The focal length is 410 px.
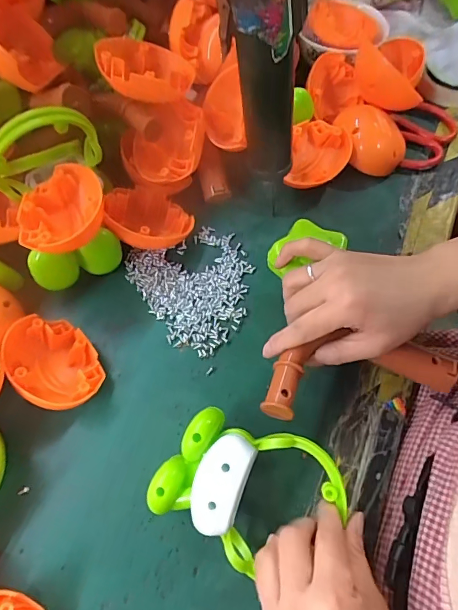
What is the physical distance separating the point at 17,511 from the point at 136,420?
0.113 metres

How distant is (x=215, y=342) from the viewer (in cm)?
38.1

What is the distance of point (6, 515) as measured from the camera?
326 millimetres

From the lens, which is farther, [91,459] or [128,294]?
[128,294]

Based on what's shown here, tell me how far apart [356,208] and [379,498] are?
29.2cm

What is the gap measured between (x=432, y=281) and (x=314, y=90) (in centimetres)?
29.1

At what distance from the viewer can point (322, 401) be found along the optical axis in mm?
358

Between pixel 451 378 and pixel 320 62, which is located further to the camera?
pixel 320 62

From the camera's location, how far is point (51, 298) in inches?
15.96

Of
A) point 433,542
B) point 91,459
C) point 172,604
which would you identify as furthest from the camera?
point 91,459

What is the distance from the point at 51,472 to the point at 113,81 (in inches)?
13.47

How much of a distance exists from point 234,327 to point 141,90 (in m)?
0.230

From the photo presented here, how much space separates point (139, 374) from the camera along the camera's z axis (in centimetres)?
37.6

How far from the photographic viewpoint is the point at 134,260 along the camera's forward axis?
42.1 cm

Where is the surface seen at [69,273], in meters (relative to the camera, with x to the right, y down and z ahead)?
(-0.149, -0.029, 0.382)

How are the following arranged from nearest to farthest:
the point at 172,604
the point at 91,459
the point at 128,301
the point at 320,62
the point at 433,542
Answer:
the point at 433,542 → the point at 172,604 → the point at 91,459 → the point at 128,301 → the point at 320,62

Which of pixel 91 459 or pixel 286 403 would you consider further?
pixel 91 459

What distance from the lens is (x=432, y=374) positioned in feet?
1.062

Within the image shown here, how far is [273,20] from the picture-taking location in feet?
0.822

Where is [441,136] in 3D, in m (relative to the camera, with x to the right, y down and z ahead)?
(0.249, -0.198, 0.483)

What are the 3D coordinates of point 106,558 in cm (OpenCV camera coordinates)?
(-9.3, 19.3, 31.2)

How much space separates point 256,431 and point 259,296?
5.01 inches

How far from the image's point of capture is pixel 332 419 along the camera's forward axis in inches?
13.79
